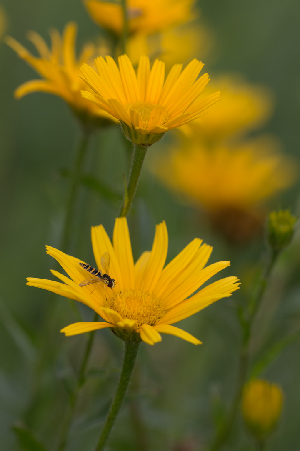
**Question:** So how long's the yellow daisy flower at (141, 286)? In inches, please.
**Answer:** About 1.8 in

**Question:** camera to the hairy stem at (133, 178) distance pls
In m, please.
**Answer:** About 0.155 m

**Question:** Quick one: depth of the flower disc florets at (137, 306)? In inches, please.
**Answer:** About 6.2 in

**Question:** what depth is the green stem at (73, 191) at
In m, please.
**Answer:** About 0.200 m

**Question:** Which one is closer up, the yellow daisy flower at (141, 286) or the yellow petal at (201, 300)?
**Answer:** The yellow petal

